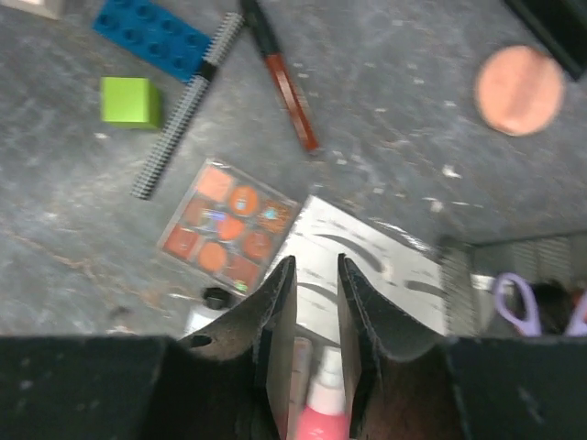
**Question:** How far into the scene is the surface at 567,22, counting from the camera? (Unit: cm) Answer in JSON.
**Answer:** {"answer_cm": 23.7}

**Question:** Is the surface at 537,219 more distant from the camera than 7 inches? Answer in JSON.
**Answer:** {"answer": true}

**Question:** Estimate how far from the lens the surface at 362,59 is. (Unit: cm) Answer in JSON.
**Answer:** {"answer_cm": 25.7}

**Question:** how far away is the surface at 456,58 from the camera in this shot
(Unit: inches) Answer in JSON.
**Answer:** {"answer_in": 10.2}

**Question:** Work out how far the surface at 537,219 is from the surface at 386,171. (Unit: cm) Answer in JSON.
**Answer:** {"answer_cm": 11.5}

